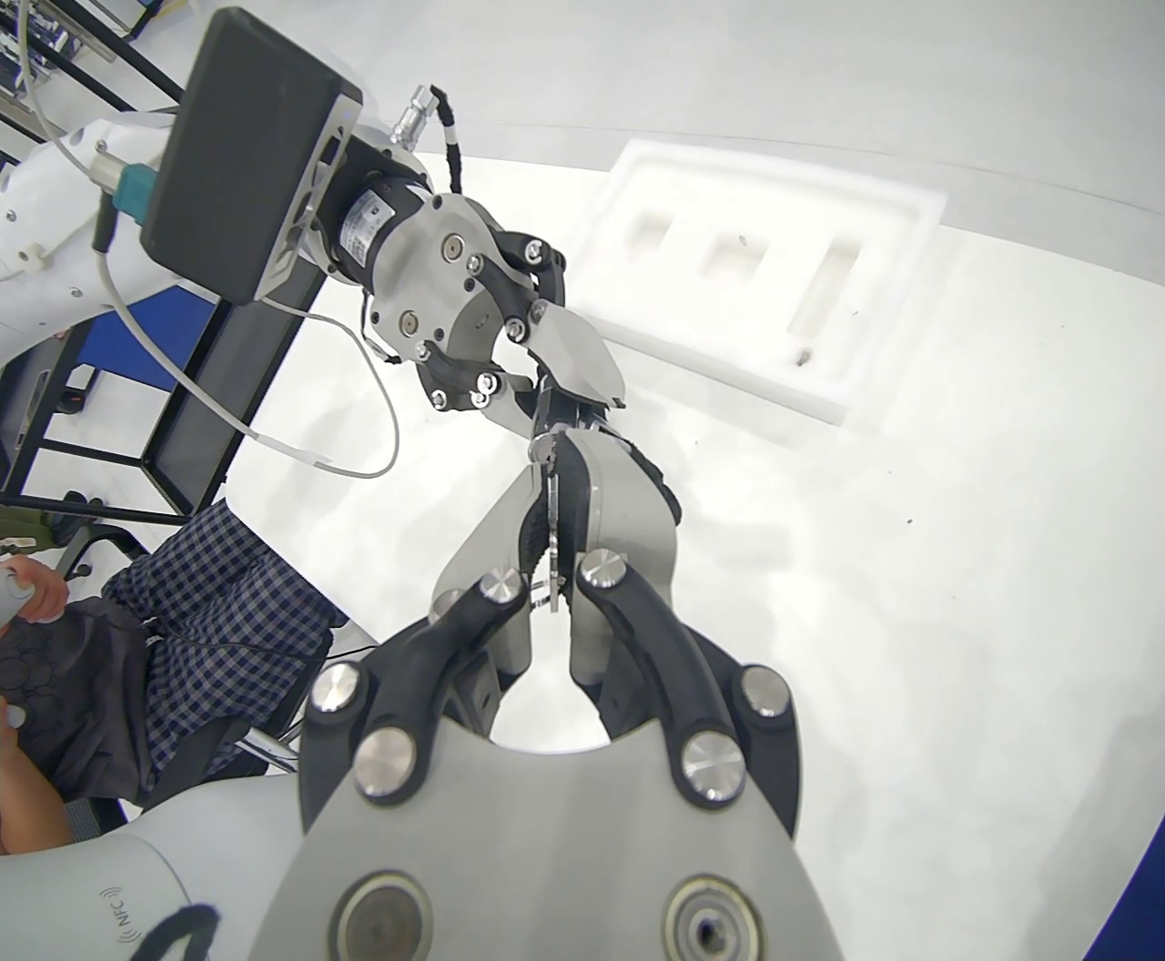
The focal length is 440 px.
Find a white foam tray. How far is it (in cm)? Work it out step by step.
Location: (762, 275)
Edge pixels: (703, 374), (783, 160)
Size in the image = sqrt((783 - 703)^2 + (374 - 160)^2) = 228 px
Real size ≈ 21.0 cm
Distance from the camera = focal length * real size / size in the image = 440 * 21.0 / 228 = 40.5 cm
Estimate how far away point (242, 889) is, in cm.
27.2
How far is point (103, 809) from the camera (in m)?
0.636
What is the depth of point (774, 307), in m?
0.363
